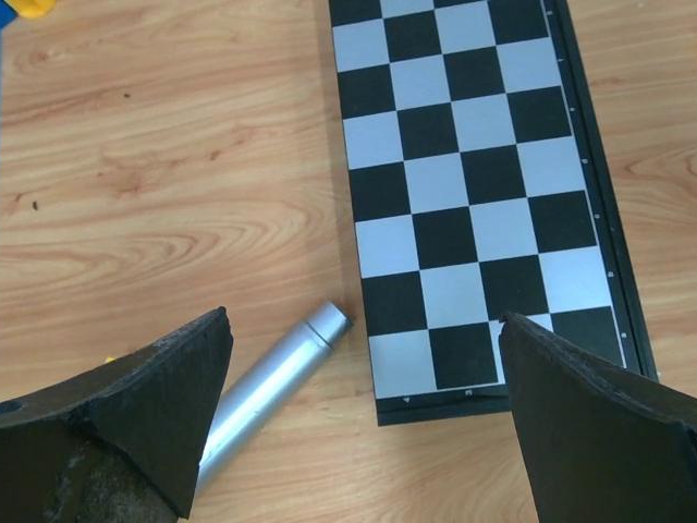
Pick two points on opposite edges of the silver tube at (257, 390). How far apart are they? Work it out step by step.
Actual size ≈ 2.9 cm
Edges: (243, 376), (277, 409)
Apparent size = √((277 − 243)² + (409 − 376)²) = 47 px
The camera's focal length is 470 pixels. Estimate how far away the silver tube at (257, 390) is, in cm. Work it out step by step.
Depth = focal length × actual size / apparent size = 470 × 2.9 / 47 = 29.0 cm
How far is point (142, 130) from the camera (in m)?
0.365
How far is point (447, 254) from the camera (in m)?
0.285
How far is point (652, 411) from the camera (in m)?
0.076
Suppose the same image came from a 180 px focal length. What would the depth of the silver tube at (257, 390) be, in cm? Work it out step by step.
Depth = focal length × actual size / apparent size = 180 × 2.9 / 47 = 11.1 cm
